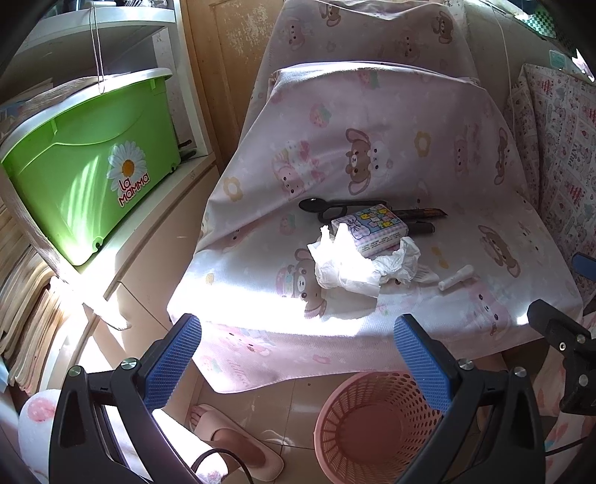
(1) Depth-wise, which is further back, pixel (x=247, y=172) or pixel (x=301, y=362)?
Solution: pixel (x=247, y=172)
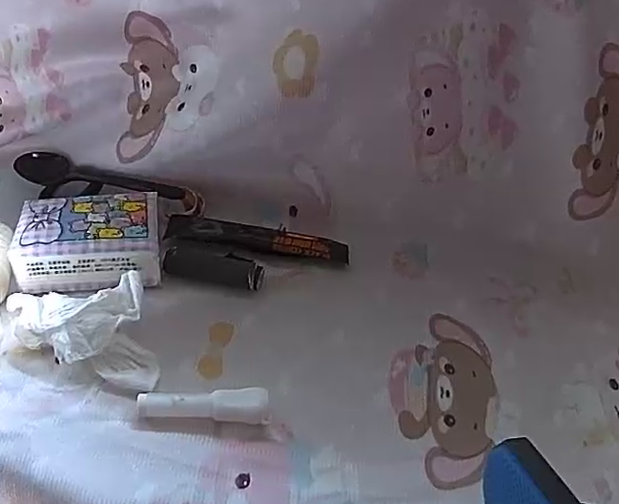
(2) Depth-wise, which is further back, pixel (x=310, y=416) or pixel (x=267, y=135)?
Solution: pixel (x=267, y=135)
